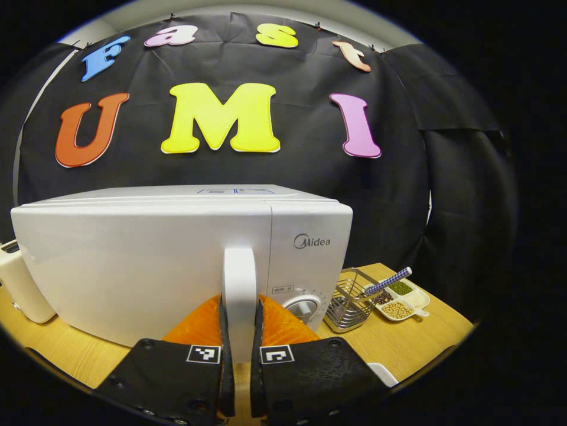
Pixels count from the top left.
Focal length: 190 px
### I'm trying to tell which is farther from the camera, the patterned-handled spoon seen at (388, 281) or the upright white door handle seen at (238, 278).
The patterned-handled spoon is the farther one.

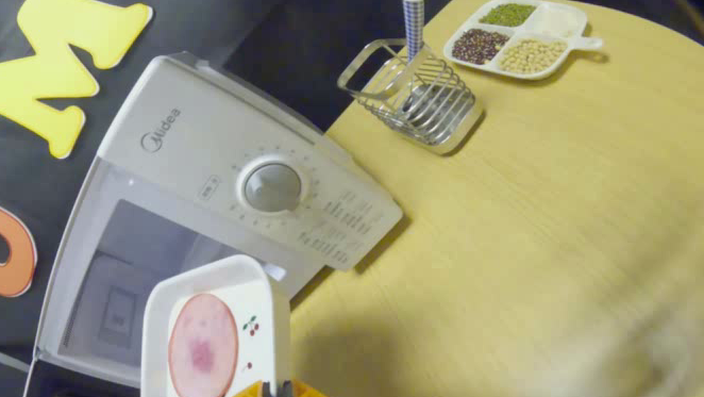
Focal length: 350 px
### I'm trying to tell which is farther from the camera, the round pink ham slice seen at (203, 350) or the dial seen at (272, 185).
The dial is the farther one.

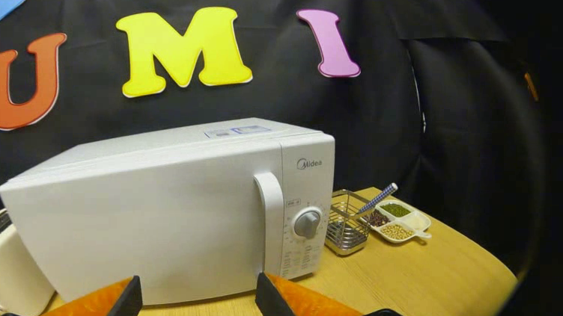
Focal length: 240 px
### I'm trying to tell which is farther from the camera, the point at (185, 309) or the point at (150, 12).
The point at (150, 12) is the farther one.

